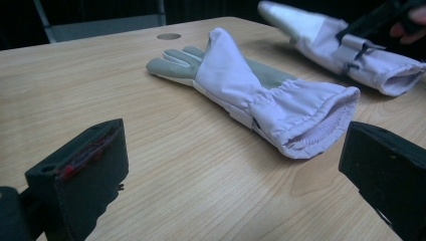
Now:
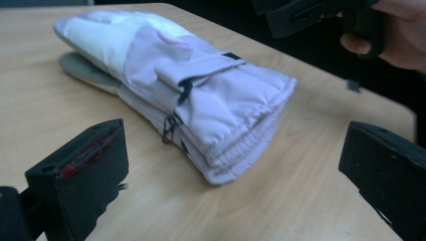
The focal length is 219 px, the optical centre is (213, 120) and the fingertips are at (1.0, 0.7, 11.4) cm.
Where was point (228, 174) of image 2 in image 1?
[303, 152]
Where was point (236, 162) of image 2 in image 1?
[310, 144]
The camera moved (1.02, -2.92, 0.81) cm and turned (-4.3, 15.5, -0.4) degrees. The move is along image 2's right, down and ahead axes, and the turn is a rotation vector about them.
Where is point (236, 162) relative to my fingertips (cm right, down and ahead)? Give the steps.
In image 1: (310, 144)
Lens distortion: small
With the camera's turn undone = (310, 144) rotated by (4.3, -15.5, 0.4) degrees = (245, 127)
Parallax in y = 127 - 162 = -35 px
Pixels from centre = 127 - 120 = 7 px
Depth = (focal length × move down - pixels from centre × move ahead) / parallax = (219 × (-2.92) - 7 × 0.81) / (-35) = (-639.48 - 5.67) / (-35) = -645.15 / (-35) = 18.4 cm
Right of the camera = (x - centre x) × depth / focal length = (236 - 213) × 18.4 / 219 = 1.9 cm
Down from the camera = (y - centre y) × depth / focal length = (162 - 120) × 18.4 / 219 = 3.5 cm
Offset = (right, down, depth) - fingertips = (1.9, 3.5, 18.4) - (1.0, 0.7, 11.4) = (0.9, 2.8, 7.0) cm
Would the fingertips close on that exact spot? no
